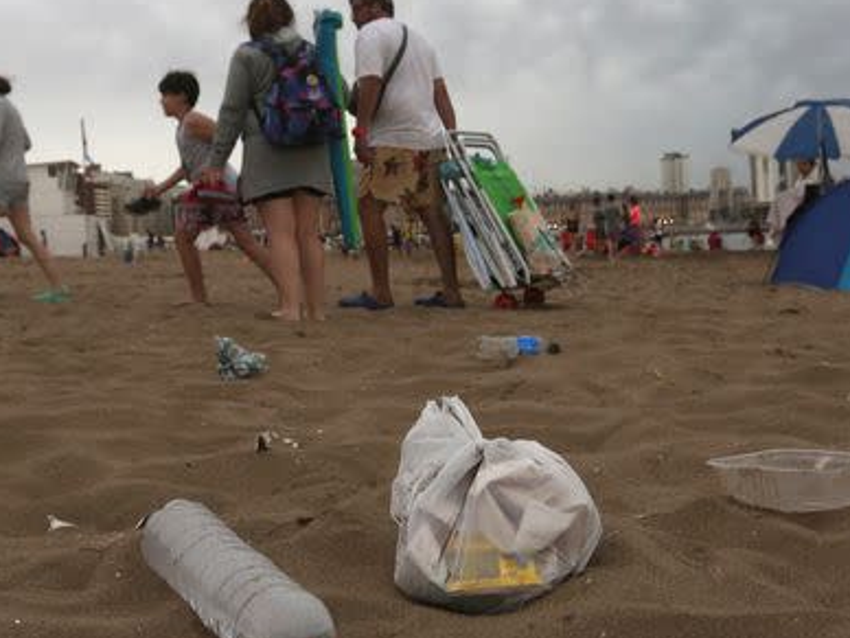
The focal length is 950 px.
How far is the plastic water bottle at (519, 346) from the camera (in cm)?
366.0
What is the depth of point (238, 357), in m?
3.469
